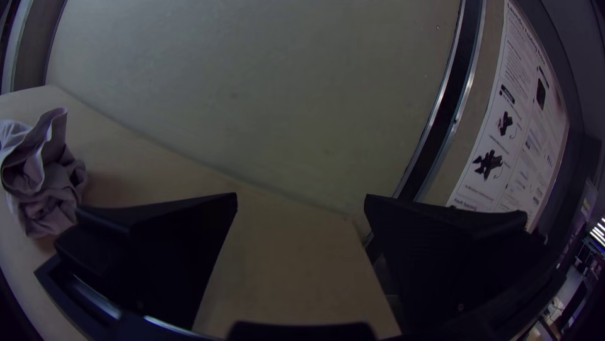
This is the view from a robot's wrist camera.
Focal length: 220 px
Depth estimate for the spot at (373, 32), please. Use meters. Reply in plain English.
From the lens, the spot at (373, 32) is about 0.462 m away.

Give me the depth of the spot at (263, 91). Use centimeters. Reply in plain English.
The camera is separated from the spot at (263, 91) by 48.5 cm.

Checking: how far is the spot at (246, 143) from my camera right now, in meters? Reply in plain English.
From the lens, the spot at (246, 143) is about 0.508 m away.

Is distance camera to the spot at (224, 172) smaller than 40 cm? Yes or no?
No.

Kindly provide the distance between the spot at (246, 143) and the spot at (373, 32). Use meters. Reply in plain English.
The 3D distance between the spot at (246, 143) and the spot at (373, 32) comes to 0.413 m.

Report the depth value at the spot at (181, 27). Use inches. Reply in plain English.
The spot at (181, 27) sits 16.9 in from the camera.

